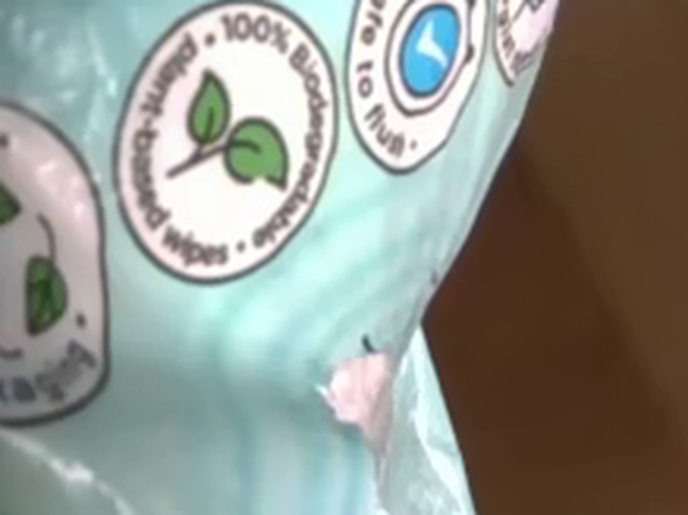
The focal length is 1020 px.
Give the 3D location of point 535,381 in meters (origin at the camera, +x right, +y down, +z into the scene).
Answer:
(0.145, 0.096, 0.847)

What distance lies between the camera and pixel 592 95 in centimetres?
104.7

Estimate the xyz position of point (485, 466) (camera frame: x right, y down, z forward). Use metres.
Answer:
(0.093, 0.143, 0.744)

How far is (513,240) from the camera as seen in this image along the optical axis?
93.5cm

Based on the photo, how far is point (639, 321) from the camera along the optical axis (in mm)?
1024

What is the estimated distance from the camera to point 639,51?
101.5 centimetres

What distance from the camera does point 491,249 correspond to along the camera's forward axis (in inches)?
35.36

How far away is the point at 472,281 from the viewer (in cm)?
85.1

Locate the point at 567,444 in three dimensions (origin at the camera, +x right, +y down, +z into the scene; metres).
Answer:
(0.166, 0.141, 0.835)

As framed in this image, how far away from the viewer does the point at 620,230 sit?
1.035m

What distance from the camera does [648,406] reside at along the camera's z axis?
96.0 cm

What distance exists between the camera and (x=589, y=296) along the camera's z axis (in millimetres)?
984
